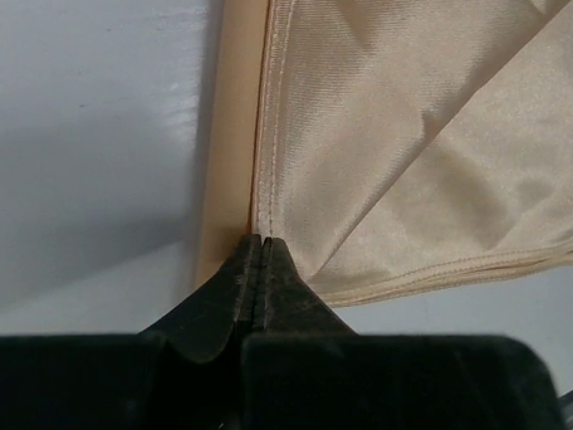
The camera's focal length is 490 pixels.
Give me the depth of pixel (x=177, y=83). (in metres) About 0.134 m.
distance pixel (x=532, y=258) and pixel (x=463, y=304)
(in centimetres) About 4.2 cm.
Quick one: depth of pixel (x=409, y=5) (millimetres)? About 153 mm.
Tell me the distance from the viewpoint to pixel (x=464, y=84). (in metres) About 0.177 m.
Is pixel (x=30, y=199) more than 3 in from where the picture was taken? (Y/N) Y.
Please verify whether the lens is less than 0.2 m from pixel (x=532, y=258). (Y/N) N.
